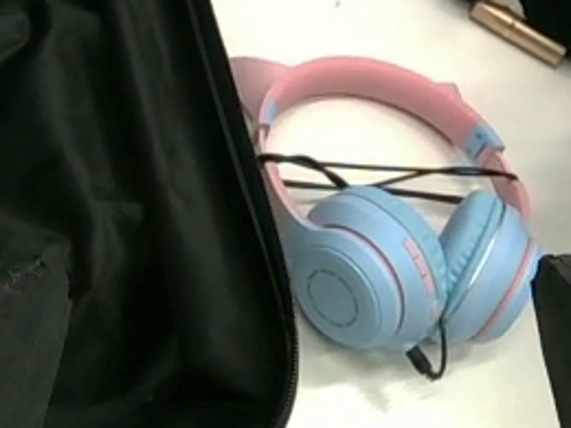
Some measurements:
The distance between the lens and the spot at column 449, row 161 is 57 centimetres.
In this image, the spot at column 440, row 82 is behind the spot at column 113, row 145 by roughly 18 centimetres.
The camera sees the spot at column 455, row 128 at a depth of 57 centimetres.
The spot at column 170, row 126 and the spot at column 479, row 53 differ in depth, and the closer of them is the spot at column 170, row 126.
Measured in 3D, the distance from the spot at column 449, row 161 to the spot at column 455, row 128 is 2 centimetres.
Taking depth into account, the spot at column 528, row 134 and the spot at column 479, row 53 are 8 centimetres apart.
